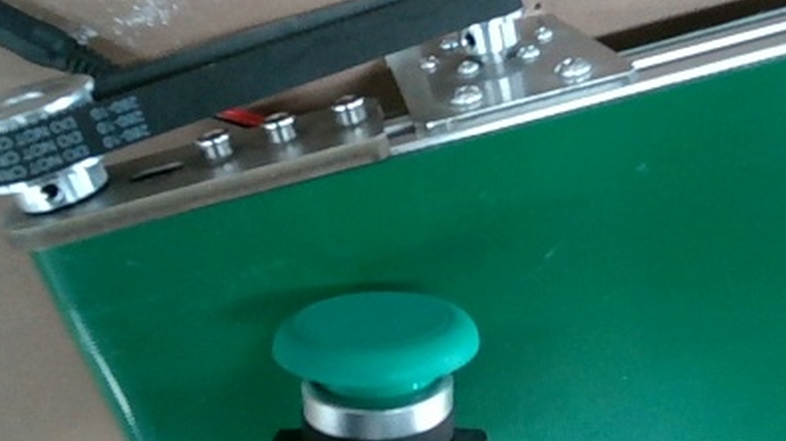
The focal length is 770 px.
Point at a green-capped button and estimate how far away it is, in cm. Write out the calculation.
Location: (372, 344)
Opposite edges: (274, 347), (477, 347)
Size in pixels = 477 - 274 = 203 px
True size ≈ 3.8 cm
Depth = focal length * true size / size in pixels = 770 * 3.8 / 203 = 14.4 cm
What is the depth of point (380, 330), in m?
0.147
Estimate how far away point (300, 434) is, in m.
0.158
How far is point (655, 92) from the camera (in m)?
0.164
